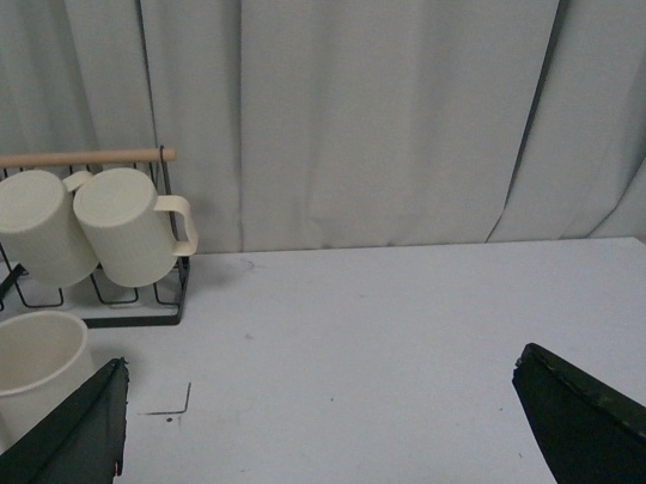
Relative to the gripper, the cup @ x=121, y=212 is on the left.
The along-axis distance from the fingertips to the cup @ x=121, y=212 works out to 30.6 cm.
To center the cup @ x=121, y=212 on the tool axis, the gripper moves 13.5 cm left and 10.8 cm down.
